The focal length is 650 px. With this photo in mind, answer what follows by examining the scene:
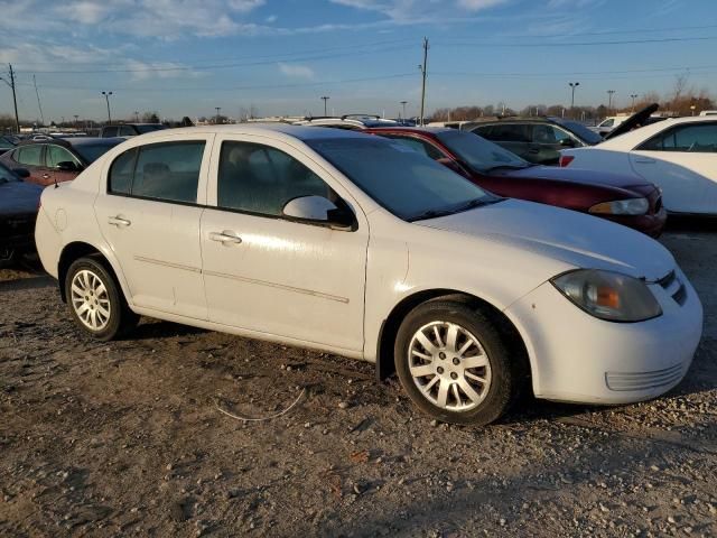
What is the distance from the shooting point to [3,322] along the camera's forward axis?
18.0 feet

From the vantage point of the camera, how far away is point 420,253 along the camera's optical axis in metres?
3.49

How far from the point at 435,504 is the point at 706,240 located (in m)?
6.98

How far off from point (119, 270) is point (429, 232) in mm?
2447

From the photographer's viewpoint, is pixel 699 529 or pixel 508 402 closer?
pixel 699 529

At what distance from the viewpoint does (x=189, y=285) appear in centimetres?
436

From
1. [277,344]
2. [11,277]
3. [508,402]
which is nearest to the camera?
[508,402]

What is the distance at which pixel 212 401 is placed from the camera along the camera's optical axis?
386 cm

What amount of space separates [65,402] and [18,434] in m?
0.42

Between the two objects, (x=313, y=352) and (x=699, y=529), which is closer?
(x=699, y=529)

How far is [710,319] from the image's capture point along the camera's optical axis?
506 cm

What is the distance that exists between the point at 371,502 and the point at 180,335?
8.99 feet

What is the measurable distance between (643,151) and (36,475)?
816 centimetres

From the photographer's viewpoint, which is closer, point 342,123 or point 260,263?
point 260,263

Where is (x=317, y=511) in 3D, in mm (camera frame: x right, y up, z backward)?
(-175, -1035, -2766)

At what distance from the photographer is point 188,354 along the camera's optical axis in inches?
184

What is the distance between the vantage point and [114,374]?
432cm

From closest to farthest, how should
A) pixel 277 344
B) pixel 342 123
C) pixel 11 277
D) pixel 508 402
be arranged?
pixel 508 402, pixel 277 344, pixel 11 277, pixel 342 123

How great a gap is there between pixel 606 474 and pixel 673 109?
55.5m

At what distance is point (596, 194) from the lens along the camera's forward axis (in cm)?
616

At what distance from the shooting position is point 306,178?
13.1ft

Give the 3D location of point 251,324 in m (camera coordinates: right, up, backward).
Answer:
(-0.69, -0.36, -4.15)

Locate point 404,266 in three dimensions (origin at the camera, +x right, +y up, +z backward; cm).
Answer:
(25, 2, -352)
